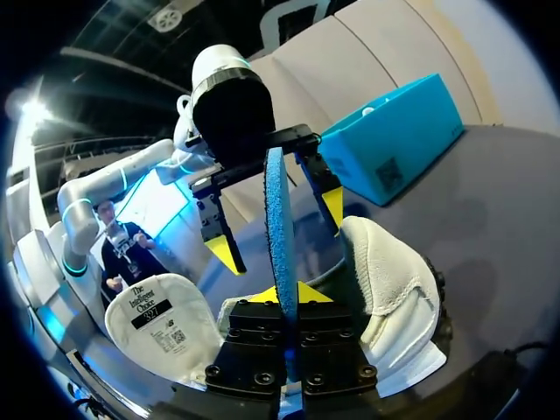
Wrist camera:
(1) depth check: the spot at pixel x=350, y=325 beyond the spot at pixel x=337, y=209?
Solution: no
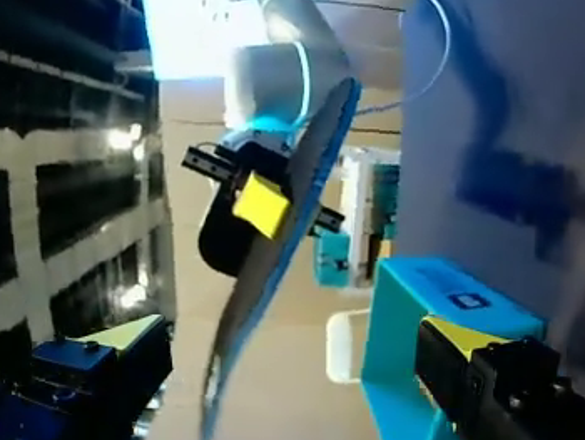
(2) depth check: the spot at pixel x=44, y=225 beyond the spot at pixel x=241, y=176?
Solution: yes
